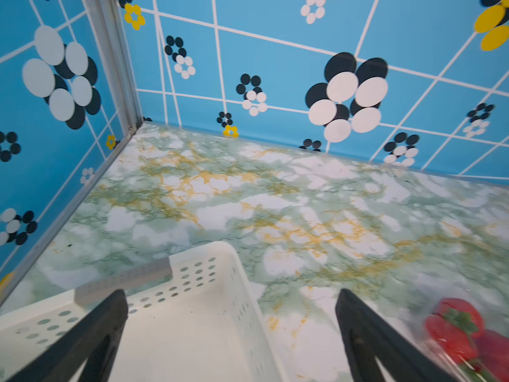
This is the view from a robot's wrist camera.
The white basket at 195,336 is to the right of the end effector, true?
No.
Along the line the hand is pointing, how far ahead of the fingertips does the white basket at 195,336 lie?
Approx. 8.0 cm.
